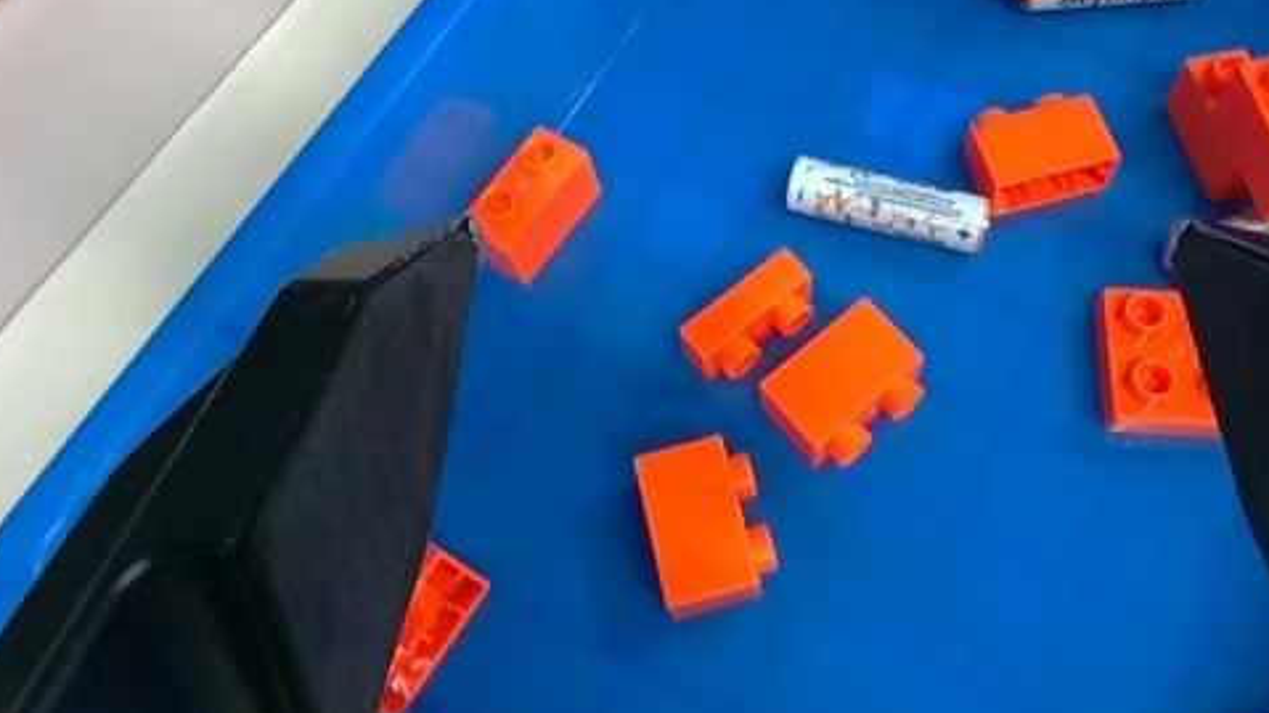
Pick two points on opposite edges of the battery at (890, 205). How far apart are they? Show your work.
Physical span ≈ 4.5 cm
Edges: (787, 182), (989, 228)
Span in the image = sqrt((989 - 787)^2 + (228 - 182)^2) = 207 px
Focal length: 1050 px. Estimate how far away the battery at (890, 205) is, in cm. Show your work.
Depth = focal length * physical span / span in the image = 1050 * 4.5 / 207 = 22.8 cm
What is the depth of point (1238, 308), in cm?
8.9
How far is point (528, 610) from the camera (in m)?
0.204
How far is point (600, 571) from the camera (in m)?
0.207
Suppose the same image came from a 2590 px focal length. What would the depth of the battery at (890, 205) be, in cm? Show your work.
Depth = focal length * physical span / span in the image = 2590 * 4.5 / 207 = 56.3 cm
